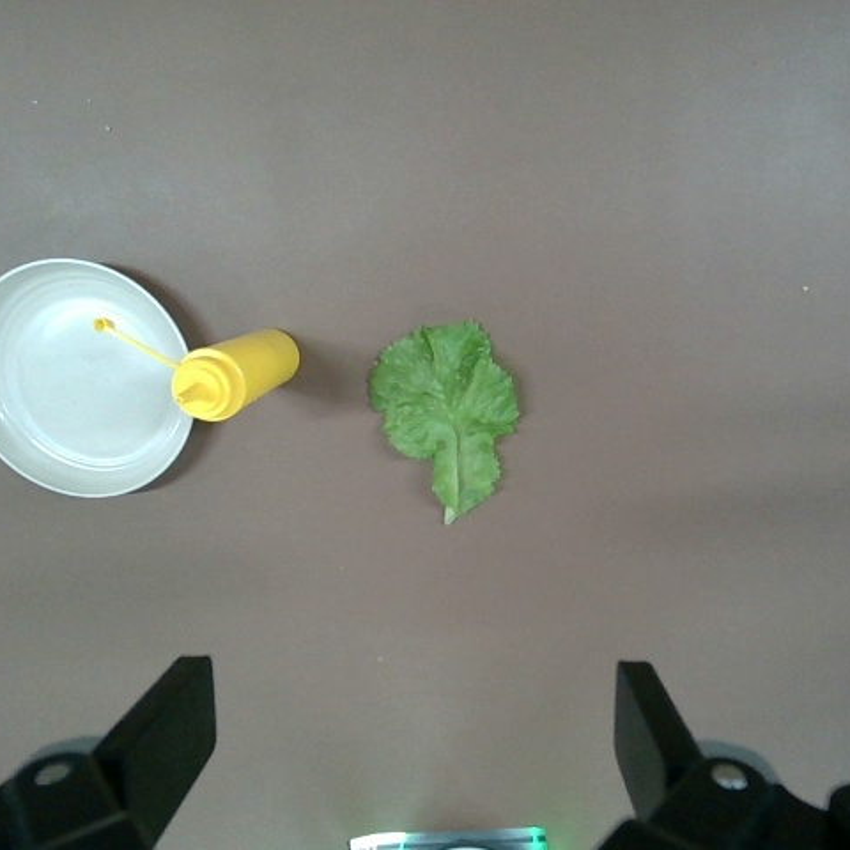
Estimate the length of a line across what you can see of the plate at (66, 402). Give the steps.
Real size ≈ 20.0 cm
Edge pixels: (67, 258), (79, 495)
Apparent size = sqrt((79 - 67)^2 + (495 - 258)^2) = 237 px
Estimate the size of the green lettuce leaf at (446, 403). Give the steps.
Real size ≈ 14.7 cm
Edge pixels: (410, 335), (493, 490)
Apparent size = sqrt((493 - 410)^2 + (490 - 335)^2) = 176 px
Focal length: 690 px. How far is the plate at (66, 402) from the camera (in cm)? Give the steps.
Distance from the camera = focal length * real size / apparent size = 690 * 20.0 / 237 = 58.2 cm
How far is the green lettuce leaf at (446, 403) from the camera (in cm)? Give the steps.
Distance from the camera = focal length * real size / apparent size = 690 * 14.7 / 176 = 57.6 cm
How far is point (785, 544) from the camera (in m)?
0.597
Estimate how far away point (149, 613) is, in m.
0.633
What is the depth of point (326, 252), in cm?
55.4
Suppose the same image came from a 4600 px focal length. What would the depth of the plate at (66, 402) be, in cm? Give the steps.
Distance from the camera = focal length * real size / apparent size = 4600 * 20.0 / 237 = 388.2 cm
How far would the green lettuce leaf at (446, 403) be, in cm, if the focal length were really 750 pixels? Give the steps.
Distance from the camera = focal length * real size / apparent size = 750 * 14.7 / 176 = 62.6 cm
